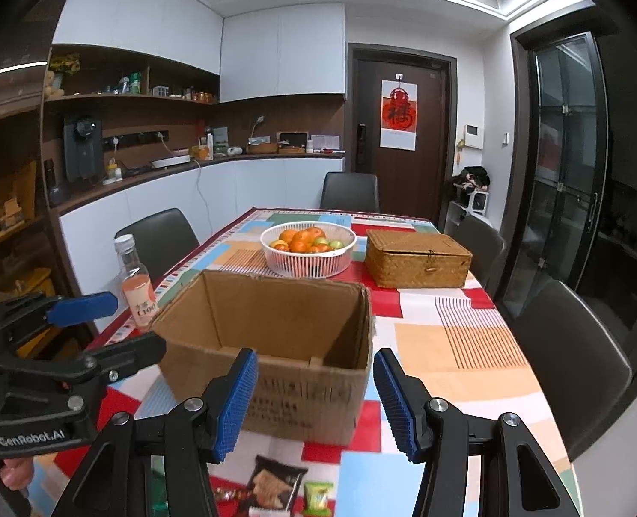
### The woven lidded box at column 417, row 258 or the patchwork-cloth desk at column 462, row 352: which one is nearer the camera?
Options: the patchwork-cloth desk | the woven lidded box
the patchwork-cloth desk

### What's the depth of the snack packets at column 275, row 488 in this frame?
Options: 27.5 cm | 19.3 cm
19.3 cm

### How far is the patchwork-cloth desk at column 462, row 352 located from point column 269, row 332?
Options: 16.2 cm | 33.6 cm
33.6 cm

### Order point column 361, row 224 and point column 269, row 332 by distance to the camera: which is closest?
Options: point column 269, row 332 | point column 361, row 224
point column 269, row 332

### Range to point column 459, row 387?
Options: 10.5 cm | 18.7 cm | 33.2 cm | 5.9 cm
33.2 cm

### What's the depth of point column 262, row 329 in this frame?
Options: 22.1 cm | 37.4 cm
37.4 cm

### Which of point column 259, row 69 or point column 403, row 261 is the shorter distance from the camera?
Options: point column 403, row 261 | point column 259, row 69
point column 403, row 261

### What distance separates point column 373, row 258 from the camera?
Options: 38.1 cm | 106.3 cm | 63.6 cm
63.6 cm

